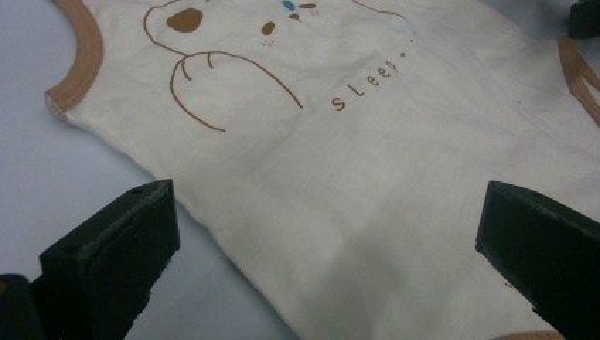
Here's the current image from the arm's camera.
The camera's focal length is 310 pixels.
How far into the scene is the point at (270, 99), counting from the camera?
16.8cm
I need to know which is nearer the camera, the point at (204, 288) or the point at (433, 196).
The point at (204, 288)
Judging from the image, how far is the point at (374, 179) from the point at (358, 217)?
2.3cm
What is the direct line distance between the point at (433, 196) and the point at (246, 213)?
9.2cm
Find the distance between the point at (246, 213) and the camera.
13.5cm
Q: distance between the point at (270, 99) and the point at (204, 288)?
10.0cm
